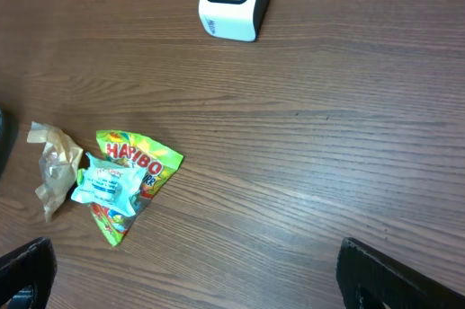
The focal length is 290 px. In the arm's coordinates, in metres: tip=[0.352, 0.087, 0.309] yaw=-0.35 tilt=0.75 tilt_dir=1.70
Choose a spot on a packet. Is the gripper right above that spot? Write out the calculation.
Packet: pixel (110, 184)
Going straight down, the gripper lands at: (290, 221)
Gap right in the picture ~ -0.242 m
Gap up in the picture ~ 0.049 m
Picture right, in the arm's axes = (cos(yaw), sin(yaw)) = (cos(-0.35), sin(-0.35)) = (0.939, -0.343)
Picture up, in the arm's axes = (-sin(yaw), cos(yaw)) = (0.343, 0.939)
Move = gap right * picture right + gap up * picture up = -0.242 * (0.939, -0.343) + 0.049 * (0.343, 0.939) = (-0.210, 0.129) m
New position = tip + move = (0.352, 0.087) + (-0.210, 0.129) = (0.142, 0.216) m
Distance to move = sqrt((-0.210)**2 + 0.129**2) = 0.246 m
Lined up (within 0.02 m)? 0.246 >= 0.02, so no
